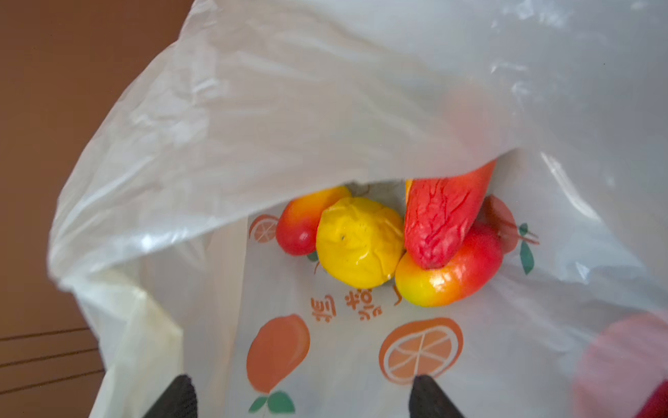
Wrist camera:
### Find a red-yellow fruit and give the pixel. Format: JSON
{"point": [446, 280]}

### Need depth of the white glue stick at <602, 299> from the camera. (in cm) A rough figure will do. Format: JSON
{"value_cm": null}

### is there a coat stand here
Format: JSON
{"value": false}

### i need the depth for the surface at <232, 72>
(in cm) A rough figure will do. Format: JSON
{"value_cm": 13}

